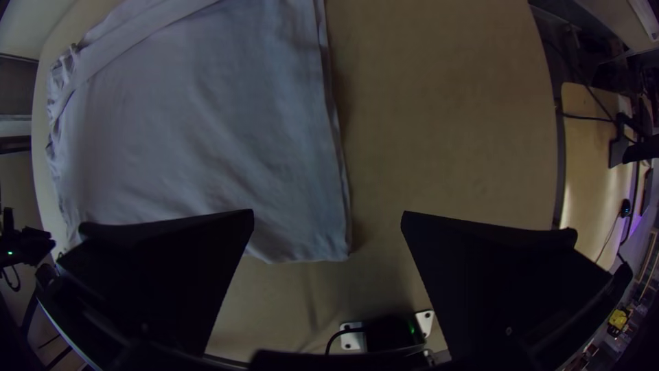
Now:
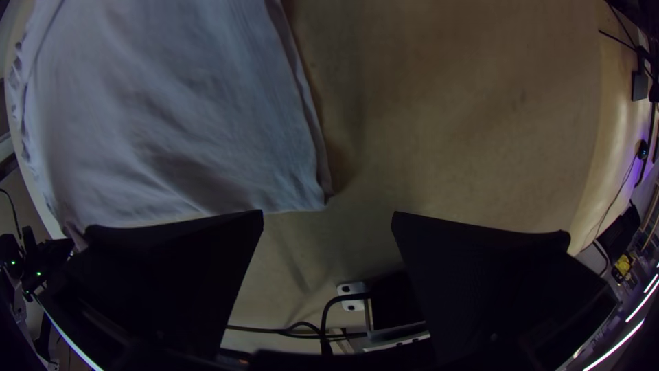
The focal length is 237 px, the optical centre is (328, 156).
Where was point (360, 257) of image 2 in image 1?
[362, 300]
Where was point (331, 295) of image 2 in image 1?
[335, 330]
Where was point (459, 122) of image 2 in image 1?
[436, 209]
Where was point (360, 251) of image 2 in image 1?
[363, 295]
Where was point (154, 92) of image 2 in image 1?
[234, 161]
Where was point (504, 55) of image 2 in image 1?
[470, 165]
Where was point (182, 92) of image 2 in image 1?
[260, 168]
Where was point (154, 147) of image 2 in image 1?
[223, 200]
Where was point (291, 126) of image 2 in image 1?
[332, 205]
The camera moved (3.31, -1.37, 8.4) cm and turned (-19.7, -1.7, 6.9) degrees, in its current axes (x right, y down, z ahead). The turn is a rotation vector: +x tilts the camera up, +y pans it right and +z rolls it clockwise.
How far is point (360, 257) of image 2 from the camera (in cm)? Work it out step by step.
In image 1: (362, 300)
Lens distortion: too large to triangulate
Estimated depth ≈ 18.2 cm
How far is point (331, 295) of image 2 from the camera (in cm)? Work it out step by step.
In image 1: (335, 330)
Lens distortion: too large to triangulate
Estimated depth ≈ 20.7 cm
